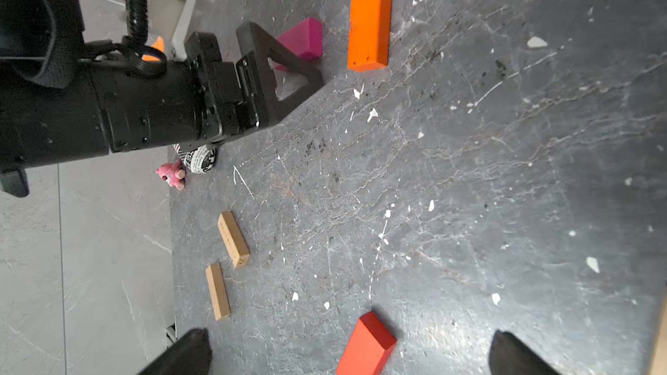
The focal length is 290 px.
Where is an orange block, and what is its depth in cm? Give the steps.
Pixel: (370, 16)
Opposite edges: (350, 17), (390, 20)
Size in pixels = √((390 - 350)² + (20 - 17)²) = 40 px
True size ≈ 3.1 cm
Distance = focal length × true size / size in pixels = 290 × 3.1 / 40 = 22.5 cm
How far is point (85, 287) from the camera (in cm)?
59.6
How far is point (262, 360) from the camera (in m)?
0.363
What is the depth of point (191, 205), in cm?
53.6
